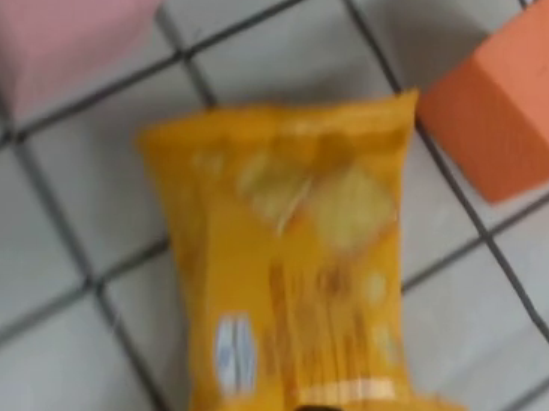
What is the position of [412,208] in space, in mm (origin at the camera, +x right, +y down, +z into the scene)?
(38, 1, 256)

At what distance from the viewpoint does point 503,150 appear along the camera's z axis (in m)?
0.247

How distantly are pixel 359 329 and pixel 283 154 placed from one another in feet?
0.153

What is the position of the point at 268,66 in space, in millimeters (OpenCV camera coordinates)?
(-2, -39, 256)

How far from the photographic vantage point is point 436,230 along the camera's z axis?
0.840 ft

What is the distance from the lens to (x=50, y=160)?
230 millimetres

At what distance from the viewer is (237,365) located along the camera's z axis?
200 mm

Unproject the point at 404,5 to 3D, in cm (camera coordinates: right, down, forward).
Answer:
(3.8, -5.9, 27.4)

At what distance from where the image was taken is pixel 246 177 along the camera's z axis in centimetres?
21.6

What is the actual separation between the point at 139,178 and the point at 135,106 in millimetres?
20

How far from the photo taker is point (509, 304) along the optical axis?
25.6cm

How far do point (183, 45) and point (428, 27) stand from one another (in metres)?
0.074

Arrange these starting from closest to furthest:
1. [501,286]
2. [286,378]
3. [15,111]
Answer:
[286,378] → [15,111] → [501,286]

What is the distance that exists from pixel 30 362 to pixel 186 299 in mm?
41

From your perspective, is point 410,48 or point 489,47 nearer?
point 489,47

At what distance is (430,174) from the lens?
10.25 inches

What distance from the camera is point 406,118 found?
0.236m

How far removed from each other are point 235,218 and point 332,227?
0.076 feet

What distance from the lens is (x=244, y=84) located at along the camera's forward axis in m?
0.252

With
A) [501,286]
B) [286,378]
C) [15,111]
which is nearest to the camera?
[286,378]

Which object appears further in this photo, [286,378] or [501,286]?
[501,286]

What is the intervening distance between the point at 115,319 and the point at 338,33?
10.6 cm
